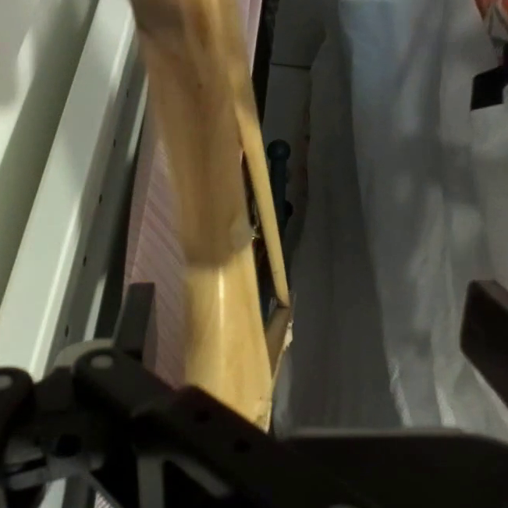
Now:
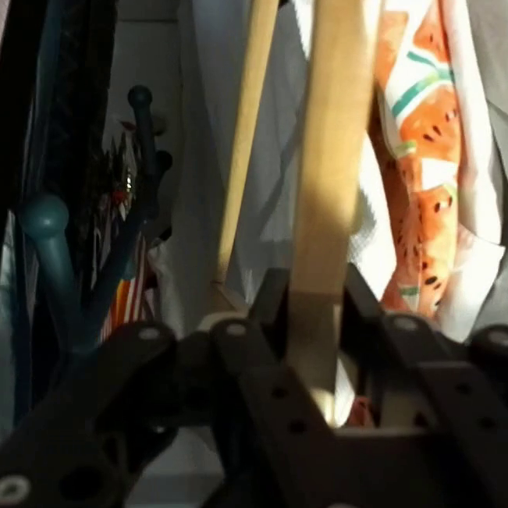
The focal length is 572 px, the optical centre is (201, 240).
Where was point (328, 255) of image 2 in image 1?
moved
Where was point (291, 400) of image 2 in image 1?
on the gripper
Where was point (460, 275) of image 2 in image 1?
out of view
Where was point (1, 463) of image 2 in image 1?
on the gripper
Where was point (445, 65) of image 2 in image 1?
out of view
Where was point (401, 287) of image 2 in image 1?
out of view
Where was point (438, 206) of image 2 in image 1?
out of view
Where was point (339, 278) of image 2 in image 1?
moved
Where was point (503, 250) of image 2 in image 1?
out of view
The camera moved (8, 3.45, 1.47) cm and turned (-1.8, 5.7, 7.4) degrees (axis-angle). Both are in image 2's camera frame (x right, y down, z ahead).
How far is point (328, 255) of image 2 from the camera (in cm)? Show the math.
Match in image 1: it moved, so can't triangulate
Depth ≈ 13.7 cm
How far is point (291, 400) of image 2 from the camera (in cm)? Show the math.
Match in image 1: it moves with the camera, so can't triangulate
Depth ≈ 9.5 cm
